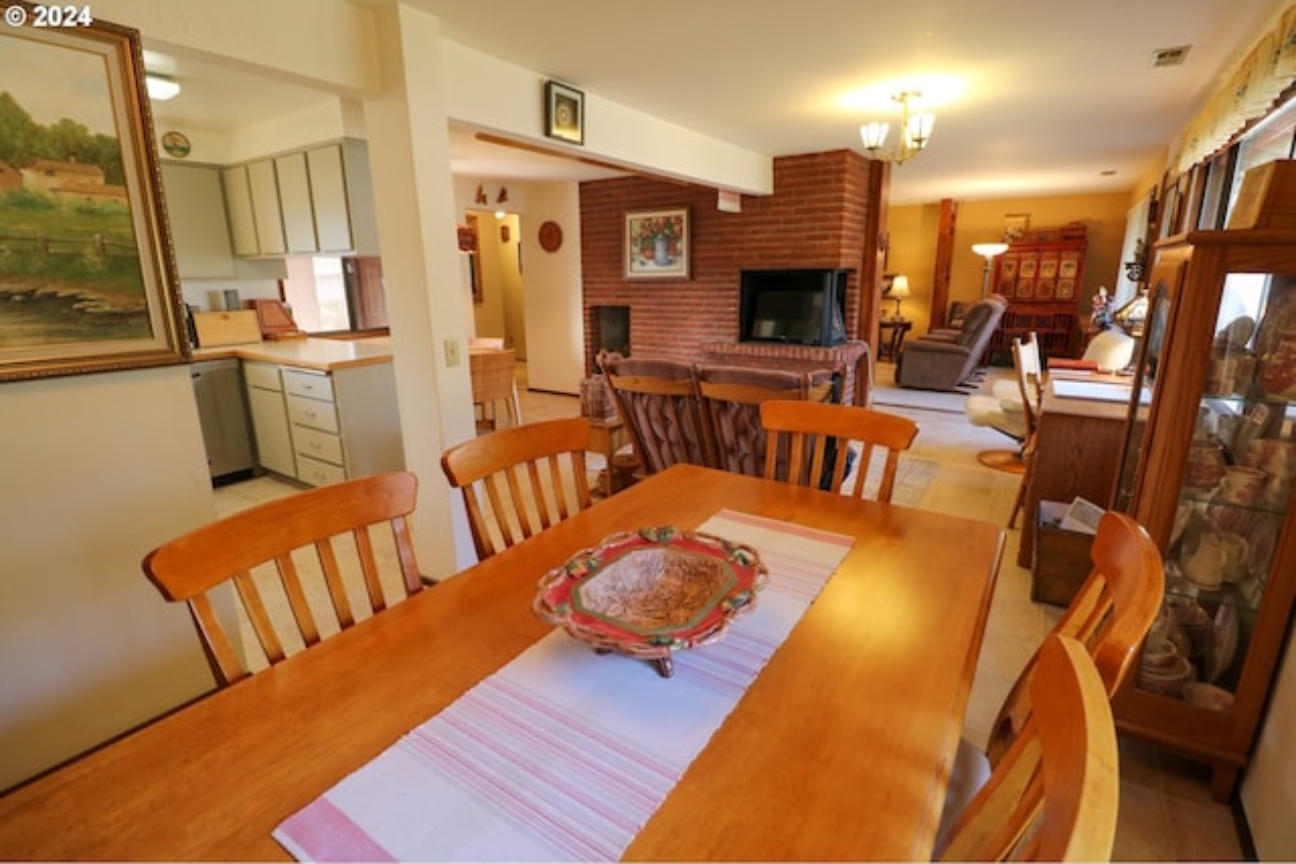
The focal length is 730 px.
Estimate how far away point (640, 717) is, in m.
0.988
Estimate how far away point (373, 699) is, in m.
1.022
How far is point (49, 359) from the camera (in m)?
1.581
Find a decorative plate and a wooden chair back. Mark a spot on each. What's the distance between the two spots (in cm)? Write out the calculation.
Decorative plate: at (653, 591), depth ≈ 121.3 cm
Wooden chair back: at (294, 567), depth ≈ 119.3 cm
Offset across the image ≈ 58.9 cm
Depth offset = 121.3 - 119.3 = 2.0 cm
Straight-line distance = √(offset across the image² + depth offset²) = √(58.9² + 2.0²) = 58.9 cm
